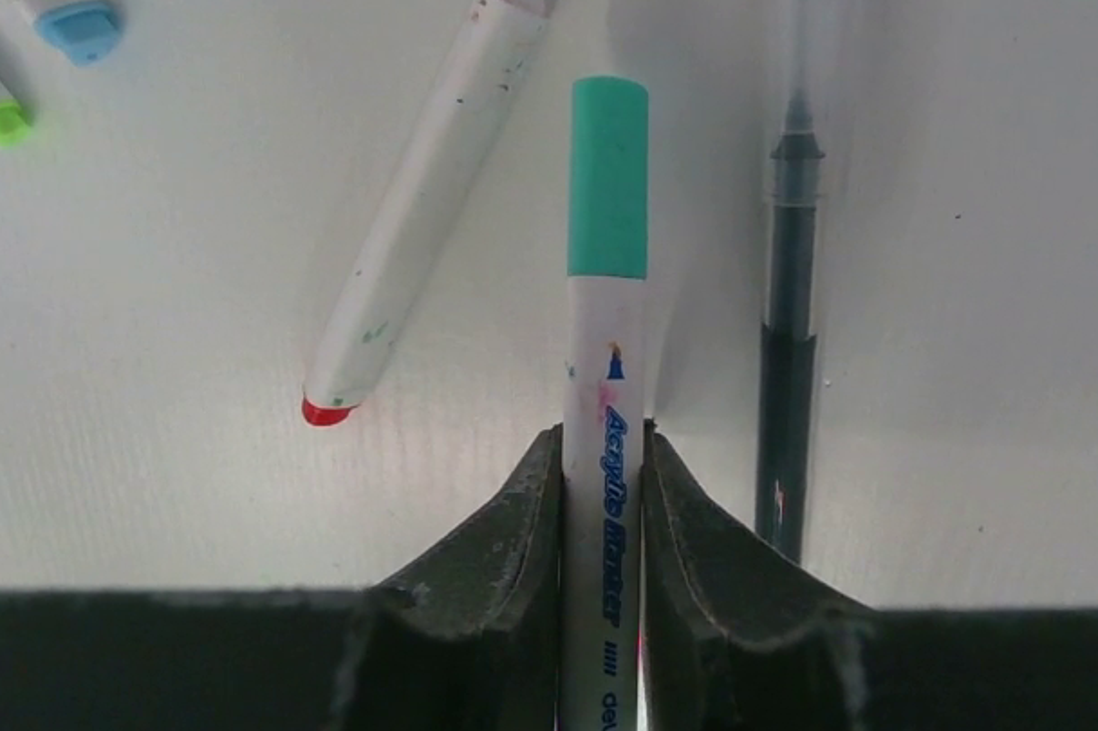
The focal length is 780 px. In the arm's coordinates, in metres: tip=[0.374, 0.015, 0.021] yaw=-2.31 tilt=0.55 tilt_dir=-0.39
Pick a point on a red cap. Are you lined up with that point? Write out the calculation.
Red cap: at (320, 417)
Spot straight below the gripper: (612, 423)
Error right in the picture ≈ -0.059 m
Error up in the picture ≈ -0.001 m
Picture right, in the arm's axes = (cos(yaw), sin(yaw)) = (cos(-2.31), sin(-2.31)) = (-0.674, -0.739)
Picture up, in the arm's axes = (-sin(yaw), cos(yaw)) = (0.739, -0.674)
Move = error right × picture right + error up × picture up = -0.059 × (-0.674, -0.739) + (-0.001) × (0.739, -0.674) = (0.039, 0.044) m
Target = tip + move = (0.374, 0.015) + (0.039, 0.044) = (0.413, 0.059) m
Length of the move = √(0.039² + 0.044²) = 0.059 m
Lined up (within 0.02 m)? 0.059 ≥ 0.02, so no
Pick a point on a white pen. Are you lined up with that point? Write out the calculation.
White pen: at (479, 80)
Spot straight below the gripper: (612, 423)
Error right in the picture ≈ -0.022 m
Error up in the picture ≈ 0.065 m
Picture right, in the arm's axes = (cos(yaw), sin(yaw)) = (cos(-2.31), sin(-2.31)) = (-0.674, -0.739)
Picture up, in the arm's axes = (-sin(yaw), cos(yaw)) = (0.739, -0.674)
Move = error right × picture right + error up × picture up = -0.022 × (-0.674, -0.739) + 0.065 × (0.739, -0.674) = (0.063, -0.028) m
Target = tip + move = (0.374, 0.015) + (0.063, -0.028) = (0.437, -0.013) m
Length of the move = √(0.063² + (-0.028)²) = 0.069 m
Lined up (within 0.02 m)? 0.069 ≥ 0.02, so no
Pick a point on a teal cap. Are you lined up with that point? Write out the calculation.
Teal cap: at (607, 192)
Spot straight below the gripper: (612, 423)
Error right in the picture ≈ 0.004 m
Error up in the picture ≈ 0.050 m
Picture right, in the arm's axes = (cos(yaw), sin(yaw)) = (cos(-2.31), sin(-2.31)) = (-0.674, -0.739)
Picture up, in the arm's axes = (-sin(yaw), cos(yaw)) = (0.739, -0.674)
Move = error right × picture right + error up × picture up = 0.004 × (-0.674, -0.739) + 0.050 × (0.739, -0.674) = (0.034, -0.037) m
Target = tip + move = (0.374, 0.015) + (0.034, -0.037) = (0.408, -0.022) m
Length of the move = √(0.034² + (-0.037)²) = 0.050 m
Lined up (within 0.02 m)? 0.050 ≥ 0.02, so no
